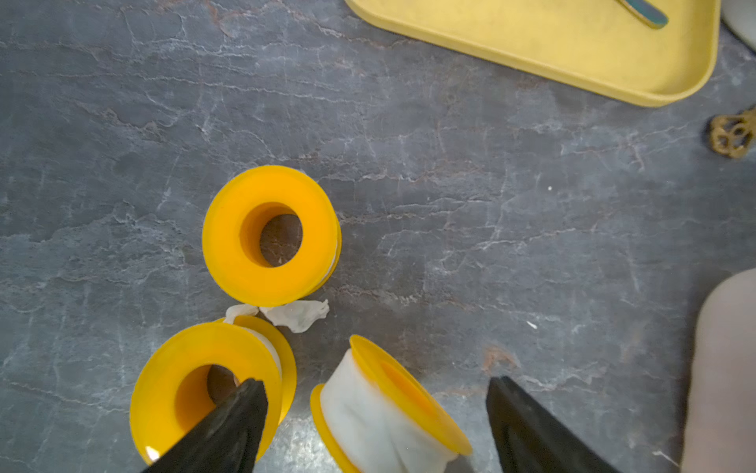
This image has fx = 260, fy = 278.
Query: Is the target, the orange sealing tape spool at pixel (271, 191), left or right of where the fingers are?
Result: left
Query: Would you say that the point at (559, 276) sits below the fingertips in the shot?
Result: no
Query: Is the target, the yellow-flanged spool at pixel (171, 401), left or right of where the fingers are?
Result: left
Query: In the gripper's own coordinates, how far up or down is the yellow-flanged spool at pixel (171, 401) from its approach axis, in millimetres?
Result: 14 millimetres down
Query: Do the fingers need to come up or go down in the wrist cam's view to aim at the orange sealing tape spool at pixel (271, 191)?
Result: up
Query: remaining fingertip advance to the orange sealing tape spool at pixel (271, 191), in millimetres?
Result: ~52 millimetres
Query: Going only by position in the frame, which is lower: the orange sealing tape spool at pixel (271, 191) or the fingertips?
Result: the fingertips
